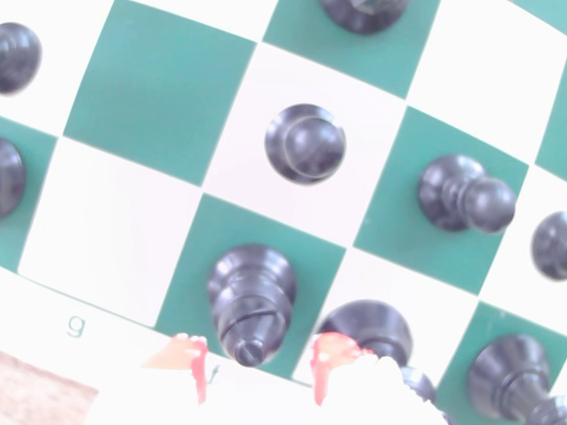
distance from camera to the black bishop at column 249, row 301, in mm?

Depth: 119 millimeters.

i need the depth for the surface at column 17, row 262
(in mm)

Close to 141 millimeters.

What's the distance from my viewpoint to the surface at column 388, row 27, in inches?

Approximately 5.4 inches.

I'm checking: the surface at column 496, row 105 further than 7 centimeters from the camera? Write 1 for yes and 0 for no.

1

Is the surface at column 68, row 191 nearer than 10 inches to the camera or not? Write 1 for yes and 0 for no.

1

